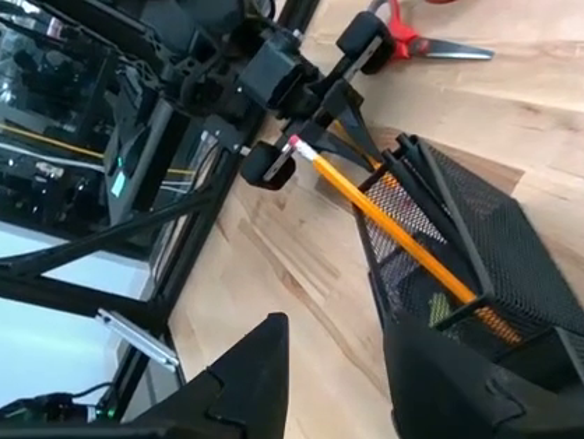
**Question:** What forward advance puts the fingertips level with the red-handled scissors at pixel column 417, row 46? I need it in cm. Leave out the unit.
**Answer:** 37.0

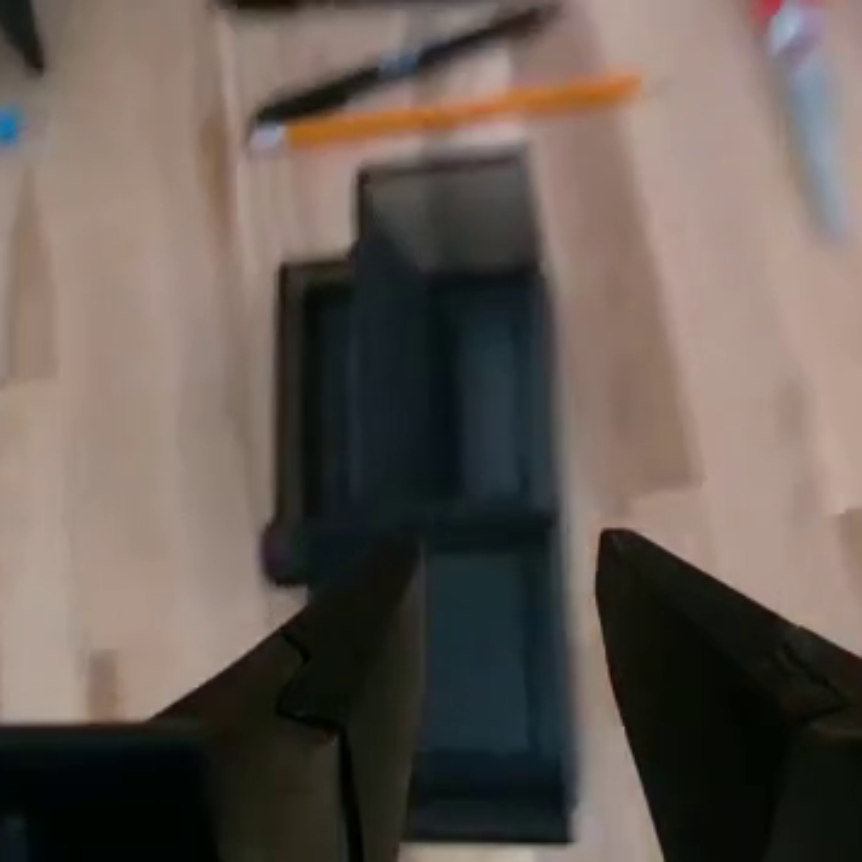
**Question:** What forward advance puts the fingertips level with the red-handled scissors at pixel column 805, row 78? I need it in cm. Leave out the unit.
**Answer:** 24.8

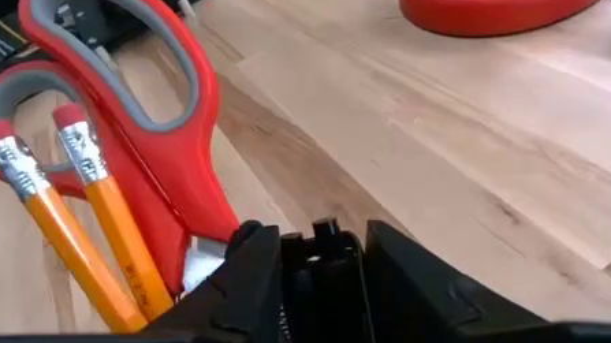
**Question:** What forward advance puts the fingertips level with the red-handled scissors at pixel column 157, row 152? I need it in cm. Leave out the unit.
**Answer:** 2.2

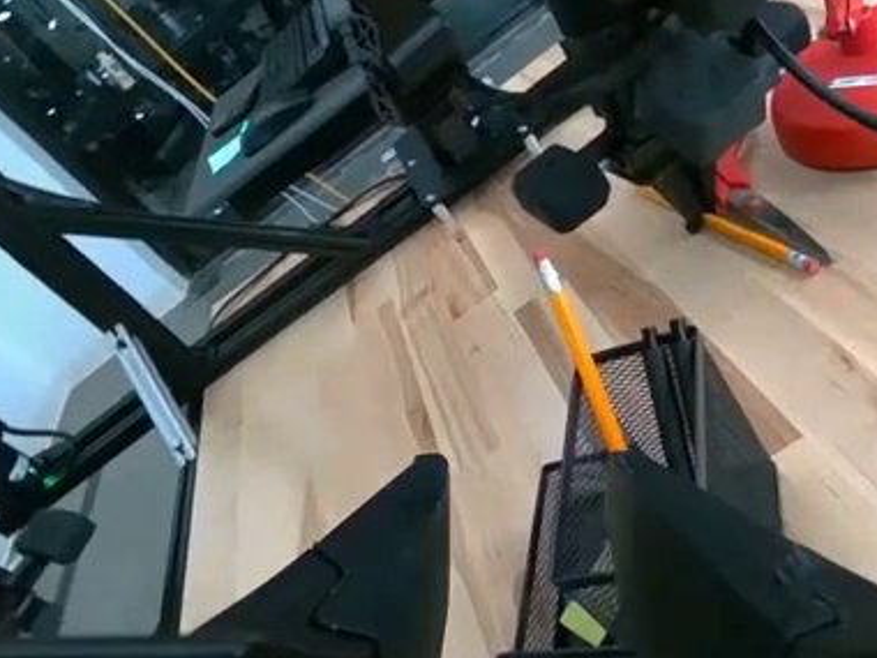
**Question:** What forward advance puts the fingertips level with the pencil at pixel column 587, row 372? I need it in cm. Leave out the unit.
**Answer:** 18.8

